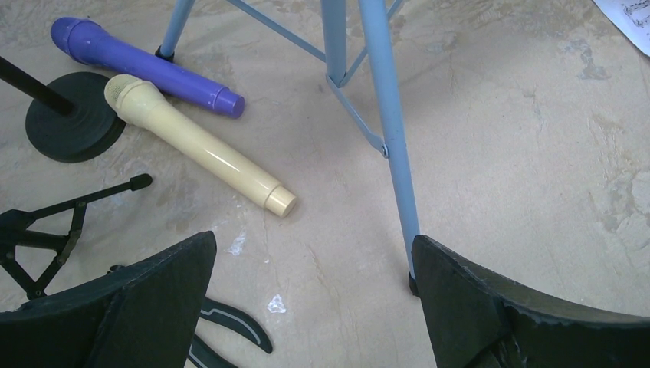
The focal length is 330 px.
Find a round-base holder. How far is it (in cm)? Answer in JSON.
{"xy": [70, 137], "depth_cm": 35.6}
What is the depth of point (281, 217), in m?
0.319
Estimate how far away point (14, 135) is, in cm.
37.9
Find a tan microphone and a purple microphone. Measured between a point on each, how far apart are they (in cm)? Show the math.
Tan microphone: at (136, 100), depth ≈ 33.6 cm
Purple microphone: at (80, 37), depth ≈ 36.1 cm
Offset across the image ≈ 10.8 cm
Depth offset = 36.1 - 33.6 = 2.5 cm
Total distance = √(offset across the image² + depth offset²) = √(10.8² + 2.5²) = 11.1 cm
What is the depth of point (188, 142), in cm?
32.8
